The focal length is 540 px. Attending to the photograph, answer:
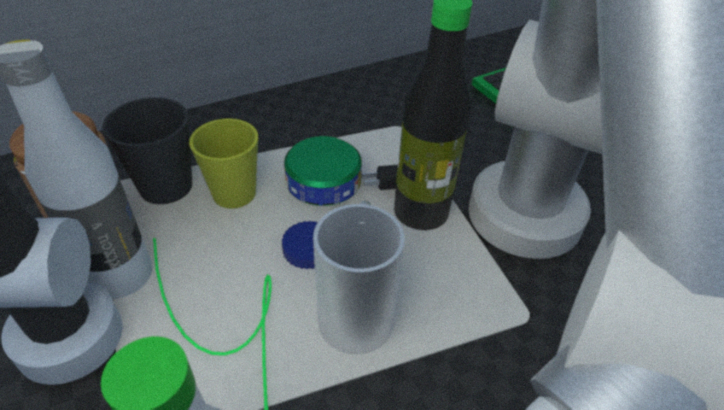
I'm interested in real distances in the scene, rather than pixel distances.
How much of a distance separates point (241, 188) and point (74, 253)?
0.625 ft

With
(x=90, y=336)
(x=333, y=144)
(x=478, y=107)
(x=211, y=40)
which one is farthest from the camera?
(x=211, y=40)

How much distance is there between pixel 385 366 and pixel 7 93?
0.631m

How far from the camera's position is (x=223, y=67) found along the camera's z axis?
84.9cm

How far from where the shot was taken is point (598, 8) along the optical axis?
0.825 feet

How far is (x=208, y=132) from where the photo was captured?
22.07 inches

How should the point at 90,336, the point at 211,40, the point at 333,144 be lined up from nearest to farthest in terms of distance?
the point at 90,336 < the point at 333,144 < the point at 211,40

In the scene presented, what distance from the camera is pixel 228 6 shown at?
2.592 feet

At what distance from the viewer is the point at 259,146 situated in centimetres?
65.6

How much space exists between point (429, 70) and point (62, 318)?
348mm

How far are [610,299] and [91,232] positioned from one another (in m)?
0.378

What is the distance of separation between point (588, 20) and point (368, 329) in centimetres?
27.3

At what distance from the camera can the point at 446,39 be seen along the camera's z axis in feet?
1.407

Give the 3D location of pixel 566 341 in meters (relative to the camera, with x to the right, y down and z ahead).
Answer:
(0.107, 0.071, 0.283)

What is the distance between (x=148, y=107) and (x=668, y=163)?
1.627 feet

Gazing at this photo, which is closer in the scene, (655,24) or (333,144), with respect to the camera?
(655,24)

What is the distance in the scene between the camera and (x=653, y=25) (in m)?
0.223

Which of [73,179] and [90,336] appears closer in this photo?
[73,179]

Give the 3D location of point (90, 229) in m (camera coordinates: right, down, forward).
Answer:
(-0.215, 0.019, 0.429)

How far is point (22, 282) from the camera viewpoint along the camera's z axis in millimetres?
357

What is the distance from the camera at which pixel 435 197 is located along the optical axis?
531 mm

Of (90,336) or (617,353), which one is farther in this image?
(90,336)

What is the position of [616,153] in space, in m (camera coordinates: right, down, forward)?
(0.116, -0.023, 0.246)
